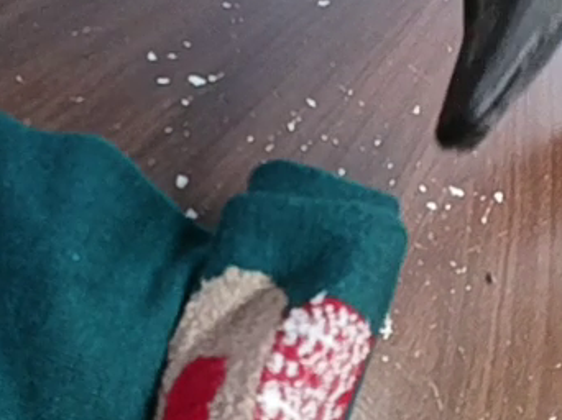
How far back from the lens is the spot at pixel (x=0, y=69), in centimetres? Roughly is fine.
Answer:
Its depth is about 13 cm.
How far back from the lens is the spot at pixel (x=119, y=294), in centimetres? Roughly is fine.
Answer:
Its depth is about 10 cm.
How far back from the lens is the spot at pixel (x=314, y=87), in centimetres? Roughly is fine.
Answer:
Its depth is about 20 cm.
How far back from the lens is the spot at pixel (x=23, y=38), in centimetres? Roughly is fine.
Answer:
Its depth is about 14 cm.
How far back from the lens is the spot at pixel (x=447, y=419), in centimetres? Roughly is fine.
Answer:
Its depth is about 15 cm.
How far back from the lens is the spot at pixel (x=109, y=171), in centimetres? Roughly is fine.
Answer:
Its depth is about 11 cm.
